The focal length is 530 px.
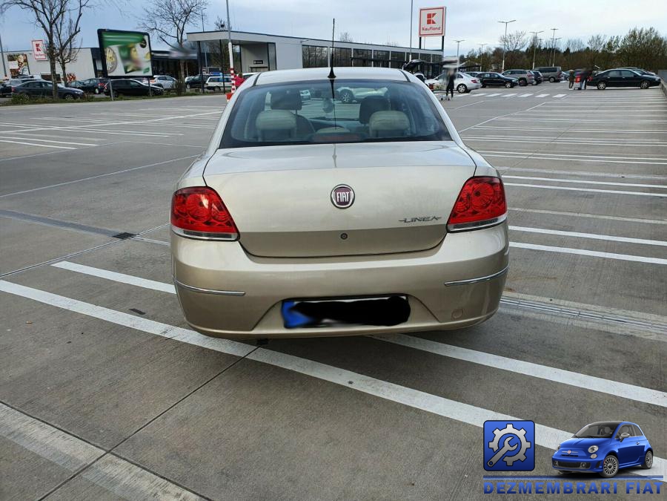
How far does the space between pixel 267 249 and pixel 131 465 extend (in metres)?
1.14

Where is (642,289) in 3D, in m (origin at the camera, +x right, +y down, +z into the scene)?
(2.40, 0.30, 4.11)

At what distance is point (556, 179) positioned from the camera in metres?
8.34

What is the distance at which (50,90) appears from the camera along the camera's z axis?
125 ft

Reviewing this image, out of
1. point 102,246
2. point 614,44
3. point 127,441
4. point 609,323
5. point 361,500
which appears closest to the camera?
point 361,500

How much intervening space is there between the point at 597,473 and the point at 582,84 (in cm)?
4596

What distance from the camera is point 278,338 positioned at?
8.59 feet

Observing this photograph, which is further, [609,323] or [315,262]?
[609,323]

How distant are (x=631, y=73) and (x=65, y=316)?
144ft

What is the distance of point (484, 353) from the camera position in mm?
3252

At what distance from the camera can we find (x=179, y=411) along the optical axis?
8.98ft

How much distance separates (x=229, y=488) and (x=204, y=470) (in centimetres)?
17

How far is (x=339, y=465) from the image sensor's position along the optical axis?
2326mm

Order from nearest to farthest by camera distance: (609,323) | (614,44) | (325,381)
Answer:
(325,381) → (609,323) → (614,44)

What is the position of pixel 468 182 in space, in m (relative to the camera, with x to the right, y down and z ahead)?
(0.66, -0.33, 2.62)

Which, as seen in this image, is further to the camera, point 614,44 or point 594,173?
point 614,44

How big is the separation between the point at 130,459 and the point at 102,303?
1.96m

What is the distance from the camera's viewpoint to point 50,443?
2510 millimetres

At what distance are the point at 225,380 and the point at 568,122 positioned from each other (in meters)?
18.1

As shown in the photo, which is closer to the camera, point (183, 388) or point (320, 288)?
point (320, 288)

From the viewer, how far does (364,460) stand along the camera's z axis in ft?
7.72

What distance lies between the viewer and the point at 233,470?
7.59 feet

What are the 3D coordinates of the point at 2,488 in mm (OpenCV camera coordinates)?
(-1397, 1005, 2242)
